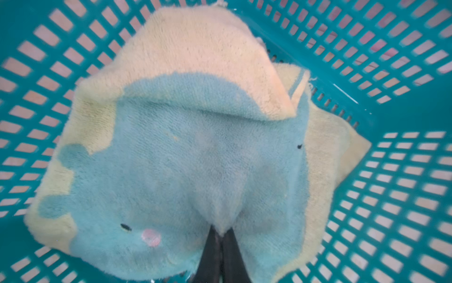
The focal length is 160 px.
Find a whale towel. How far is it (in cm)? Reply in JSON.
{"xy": [195, 159], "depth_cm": 10.0}
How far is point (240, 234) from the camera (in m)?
0.103
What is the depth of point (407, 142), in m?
0.138
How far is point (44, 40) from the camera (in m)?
0.094
